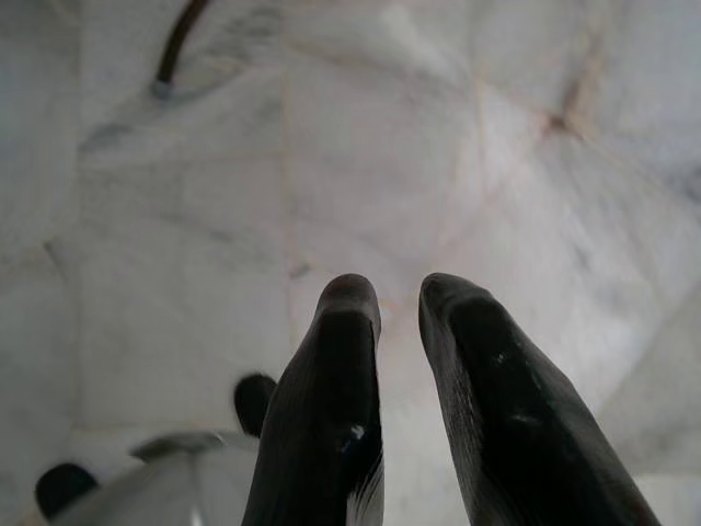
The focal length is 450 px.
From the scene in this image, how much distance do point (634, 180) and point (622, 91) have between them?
0.474 feet

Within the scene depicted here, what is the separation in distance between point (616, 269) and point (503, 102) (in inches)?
12.30

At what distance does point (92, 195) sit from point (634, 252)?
856 mm

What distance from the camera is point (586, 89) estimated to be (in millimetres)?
703

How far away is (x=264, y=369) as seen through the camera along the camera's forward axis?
25.97 inches

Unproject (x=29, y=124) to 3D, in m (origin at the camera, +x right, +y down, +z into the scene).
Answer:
(-0.585, -0.248, 0.804)

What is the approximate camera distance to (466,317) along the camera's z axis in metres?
0.072

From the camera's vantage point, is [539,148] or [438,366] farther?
[539,148]

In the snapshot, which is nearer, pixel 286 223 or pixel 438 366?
pixel 438 366

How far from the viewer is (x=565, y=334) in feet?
2.226

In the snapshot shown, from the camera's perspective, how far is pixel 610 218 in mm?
689

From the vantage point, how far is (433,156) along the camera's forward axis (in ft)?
2.261

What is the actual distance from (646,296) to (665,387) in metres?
0.139

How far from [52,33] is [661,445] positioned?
50.77 inches

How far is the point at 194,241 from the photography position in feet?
2.214

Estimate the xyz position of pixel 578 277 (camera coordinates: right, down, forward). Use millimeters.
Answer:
(350, 27, 683)

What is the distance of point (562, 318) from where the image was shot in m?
0.680

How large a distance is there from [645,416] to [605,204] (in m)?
0.328

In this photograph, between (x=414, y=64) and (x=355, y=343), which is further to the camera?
(x=414, y=64)

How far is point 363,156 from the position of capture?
2.255 ft

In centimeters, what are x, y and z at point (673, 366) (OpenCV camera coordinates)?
(49.0, 16.1, 67.7)
